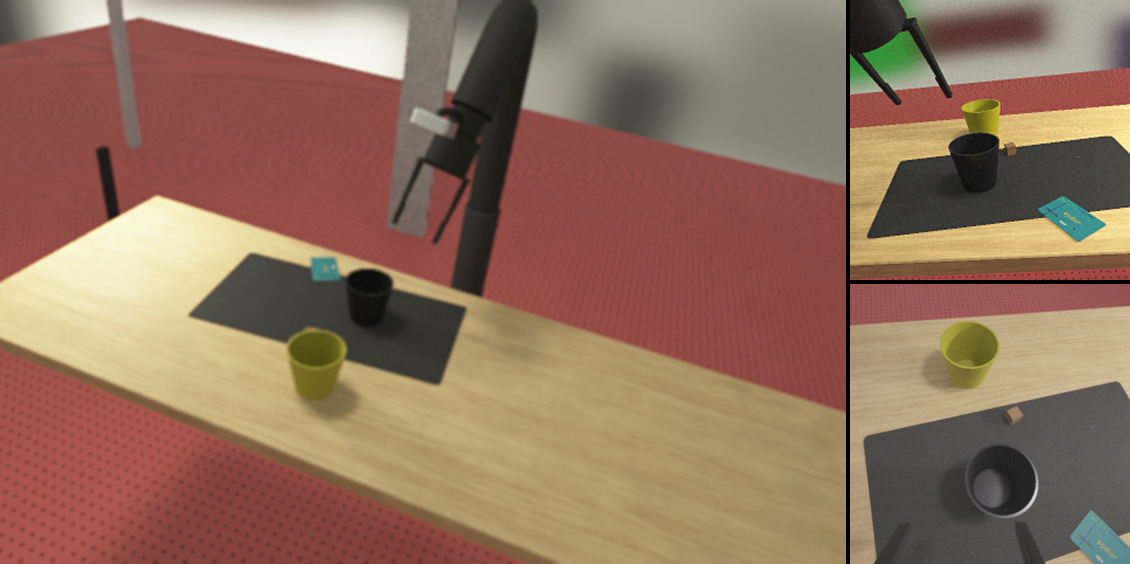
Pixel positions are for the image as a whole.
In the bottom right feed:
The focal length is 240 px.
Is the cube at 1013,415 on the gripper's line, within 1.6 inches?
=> no
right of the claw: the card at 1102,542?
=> yes
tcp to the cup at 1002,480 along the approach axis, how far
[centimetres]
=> 18.4
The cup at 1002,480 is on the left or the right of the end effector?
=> right
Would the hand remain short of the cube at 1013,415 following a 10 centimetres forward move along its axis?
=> yes
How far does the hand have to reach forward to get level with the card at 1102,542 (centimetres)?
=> 15.4
